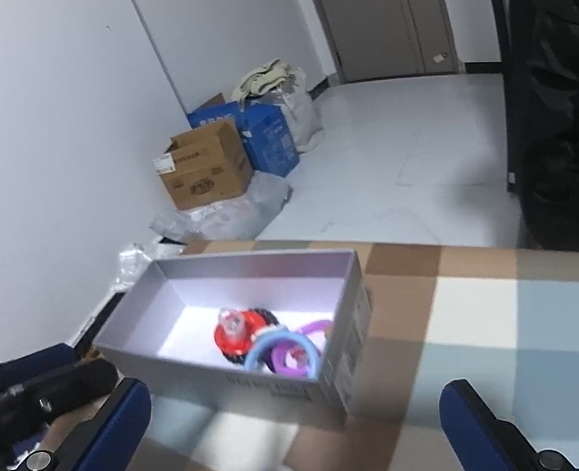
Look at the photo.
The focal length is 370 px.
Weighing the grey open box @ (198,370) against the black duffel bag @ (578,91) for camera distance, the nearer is the grey open box.
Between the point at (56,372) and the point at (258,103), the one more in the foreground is the point at (56,372).
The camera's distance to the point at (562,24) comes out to 22.7 cm.
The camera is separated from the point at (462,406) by 8.4 cm.
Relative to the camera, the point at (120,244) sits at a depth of 110.9 cm.
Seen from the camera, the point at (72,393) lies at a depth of 12.0 cm.
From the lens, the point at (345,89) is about 229.4 cm away.
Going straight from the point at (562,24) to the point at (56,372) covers 44.6 cm.
